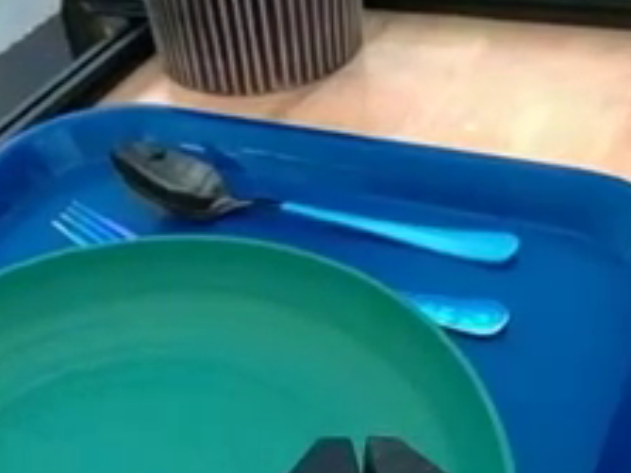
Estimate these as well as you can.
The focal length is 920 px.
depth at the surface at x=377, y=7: 63.1 centimetres
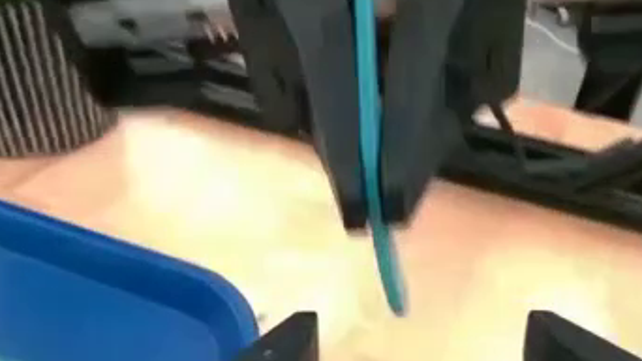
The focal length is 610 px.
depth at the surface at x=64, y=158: 48.0 centimetres
